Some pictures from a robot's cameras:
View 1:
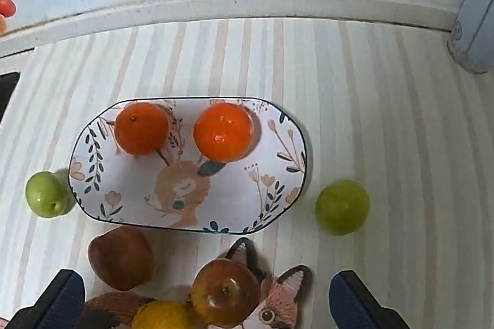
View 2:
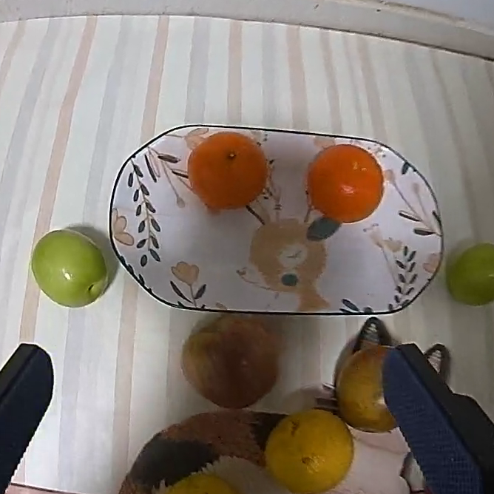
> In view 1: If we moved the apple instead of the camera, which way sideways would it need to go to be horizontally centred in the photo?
Right
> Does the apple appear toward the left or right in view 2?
Left
